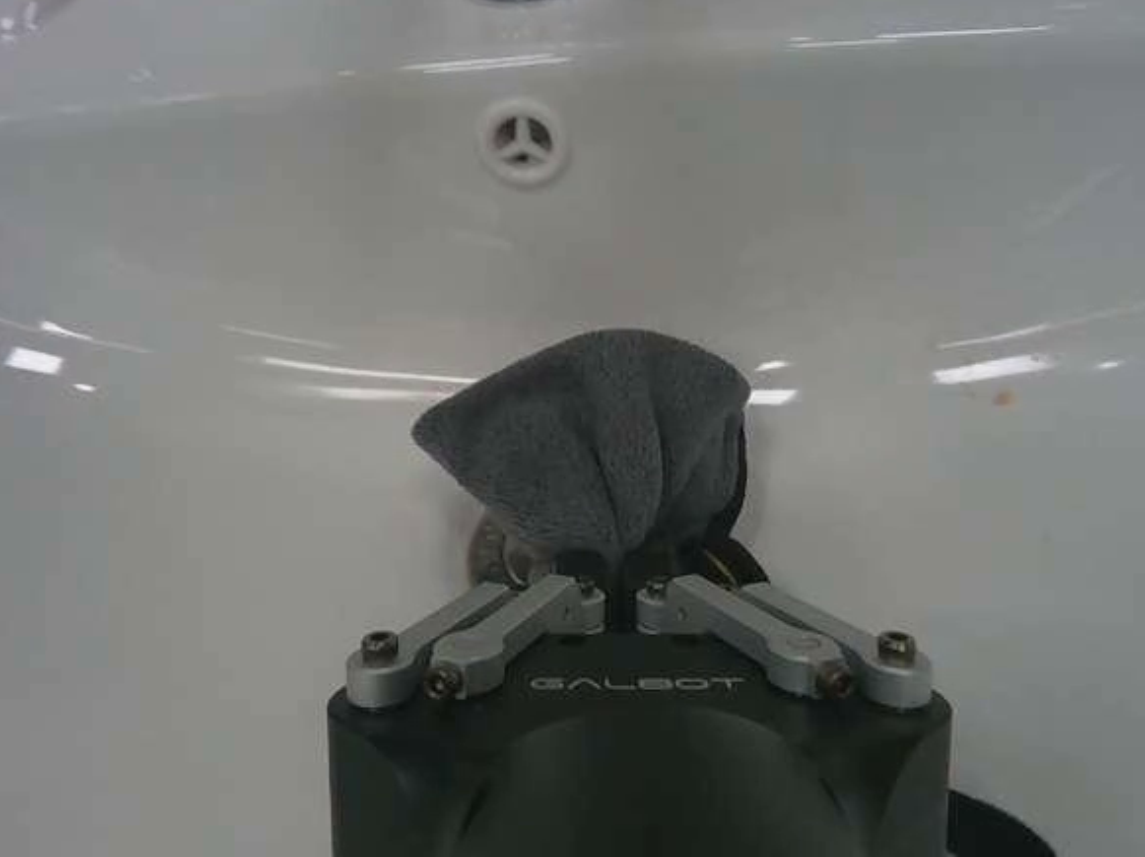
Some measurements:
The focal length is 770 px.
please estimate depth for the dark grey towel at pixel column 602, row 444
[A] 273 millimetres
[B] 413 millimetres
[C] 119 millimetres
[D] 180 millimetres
D

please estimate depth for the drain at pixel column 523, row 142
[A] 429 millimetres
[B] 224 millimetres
B

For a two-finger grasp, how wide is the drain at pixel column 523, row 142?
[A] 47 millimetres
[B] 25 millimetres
B

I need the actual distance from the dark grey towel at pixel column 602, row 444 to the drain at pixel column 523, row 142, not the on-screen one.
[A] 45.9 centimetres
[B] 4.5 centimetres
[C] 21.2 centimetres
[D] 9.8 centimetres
D

